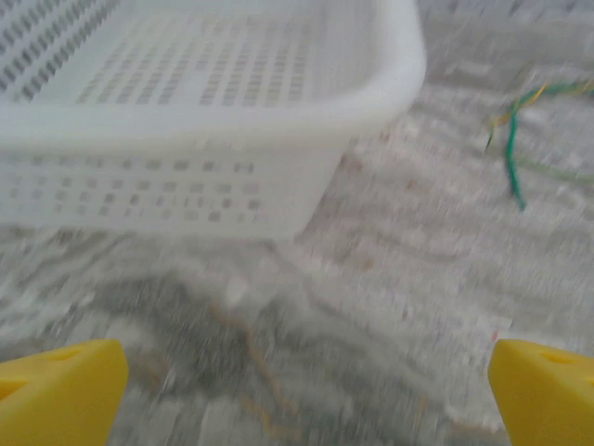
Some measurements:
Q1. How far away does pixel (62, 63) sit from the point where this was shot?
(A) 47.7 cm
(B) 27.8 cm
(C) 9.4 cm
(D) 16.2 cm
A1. B

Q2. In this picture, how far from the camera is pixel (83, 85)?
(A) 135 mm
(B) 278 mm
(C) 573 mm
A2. B

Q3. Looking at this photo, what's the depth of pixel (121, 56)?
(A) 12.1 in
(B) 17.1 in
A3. A

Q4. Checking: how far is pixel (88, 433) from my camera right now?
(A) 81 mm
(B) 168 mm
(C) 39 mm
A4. A

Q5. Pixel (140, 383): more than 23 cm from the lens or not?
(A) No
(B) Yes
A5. A

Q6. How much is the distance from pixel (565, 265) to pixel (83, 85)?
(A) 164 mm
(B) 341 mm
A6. B

